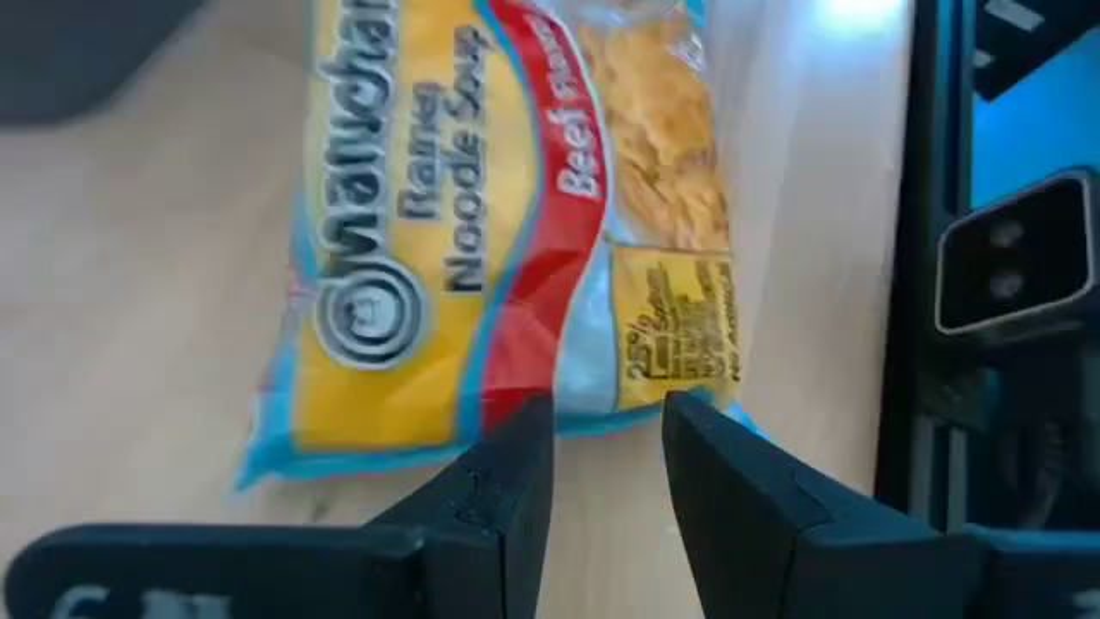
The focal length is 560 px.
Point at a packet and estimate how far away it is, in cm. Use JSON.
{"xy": [513, 258], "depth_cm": 12.7}
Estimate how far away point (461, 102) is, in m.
0.132
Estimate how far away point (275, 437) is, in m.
0.107
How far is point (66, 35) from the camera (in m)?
0.165
